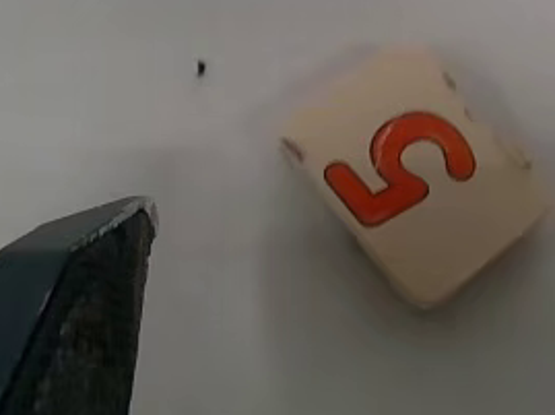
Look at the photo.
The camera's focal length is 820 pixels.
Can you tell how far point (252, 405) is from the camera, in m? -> 0.115 metres
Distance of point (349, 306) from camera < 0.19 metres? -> yes
